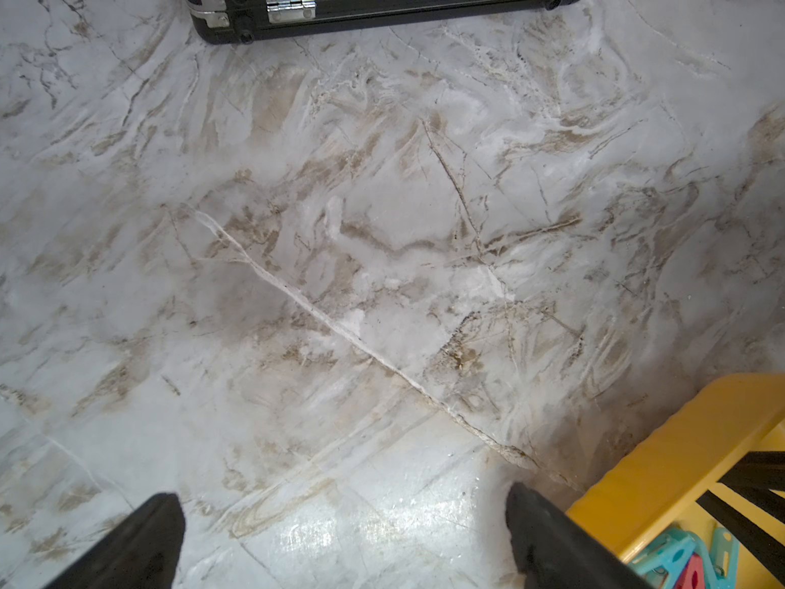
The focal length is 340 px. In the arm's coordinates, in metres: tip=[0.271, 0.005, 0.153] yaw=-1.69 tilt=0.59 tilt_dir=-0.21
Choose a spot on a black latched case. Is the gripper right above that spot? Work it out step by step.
Black latched case: at (231, 21)
Where the gripper would land: (334, 417)
Offset right in the image ~ -0.069 m
Offset up in the image ~ 0.248 m
Image right, in the arm's axes = (cos(yaw), sin(yaw)) = (cos(-1.69), sin(-1.69)) = (-0.119, -0.993)
Image up, in the arm's axes = (-sin(yaw), cos(yaw)) = (0.993, -0.119)
Move = offset right * image right + offset up * image up = -0.069 * (-0.119, -0.993) + 0.248 * (0.993, -0.119) = (0.254, 0.039) m
Target = tip + move = (0.271, 0.005) + (0.254, 0.039) = (0.525, 0.044) m
Length of the move = sqrt(0.254**2 + 0.039**2) = 0.257 m
Lined up (within 0.02 m)? 0.257 >= 0.02, so no
